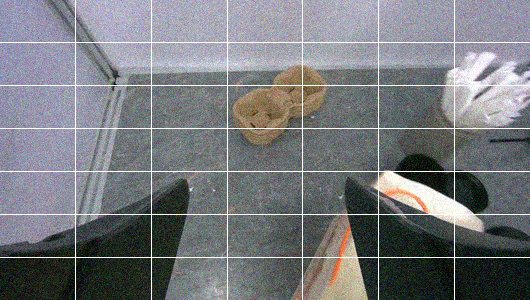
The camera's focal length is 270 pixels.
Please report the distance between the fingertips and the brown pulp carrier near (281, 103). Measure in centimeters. 43.8 cm
